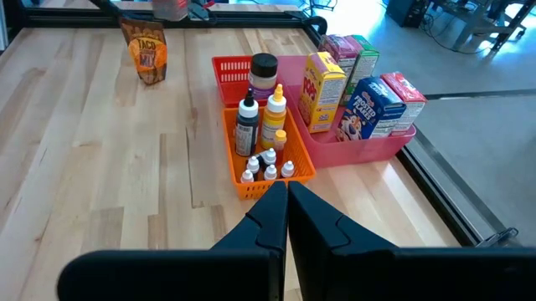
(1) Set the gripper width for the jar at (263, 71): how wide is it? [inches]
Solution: About 1.8 inches across.
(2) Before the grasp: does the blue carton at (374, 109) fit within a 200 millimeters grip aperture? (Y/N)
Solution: Y
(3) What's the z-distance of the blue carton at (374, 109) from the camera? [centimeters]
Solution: 39.4 centimeters.
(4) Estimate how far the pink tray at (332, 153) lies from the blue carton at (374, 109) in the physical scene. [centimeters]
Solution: I get 8.9 centimeters.
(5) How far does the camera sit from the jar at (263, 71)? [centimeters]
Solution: The jar at (263, 71) sits about 43.9 centimeters away.
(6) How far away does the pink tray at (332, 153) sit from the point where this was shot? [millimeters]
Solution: 422 millimeters.
